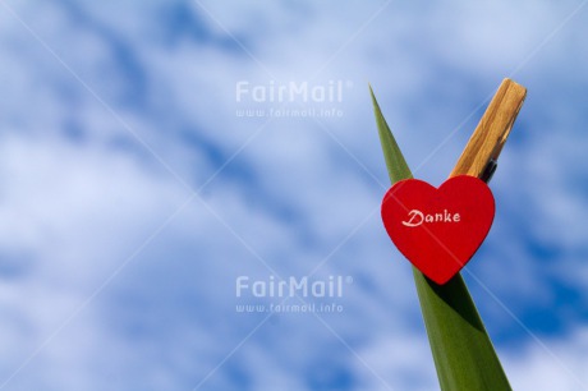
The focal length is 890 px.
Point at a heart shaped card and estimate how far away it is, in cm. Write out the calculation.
Position in the image: (439, 222)
Edges: (386, 230), (494, 215)
Apparent size = sqrt((494 - 386)^2 + (230 - 215)^2) = 109 px
True size: about 2.3 cm
Depth = focal length * true size / apparent size = 890 * 2.3 / 109 = 18.8 cm
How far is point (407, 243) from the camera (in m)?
0.193
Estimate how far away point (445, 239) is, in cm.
19.6
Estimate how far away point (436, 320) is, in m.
0.161
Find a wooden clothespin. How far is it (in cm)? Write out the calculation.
Position in the image: (491, 132)
Edges: (469, 174), (517, 84)
Apparent size = sqrt((517 - 469)^2 + (174 - 84)^2) = 102 px
True size: about 2.1 cm
Depth = focal length * true size / apparent size = 890 * 2.1 / 102 = 18.3 cm
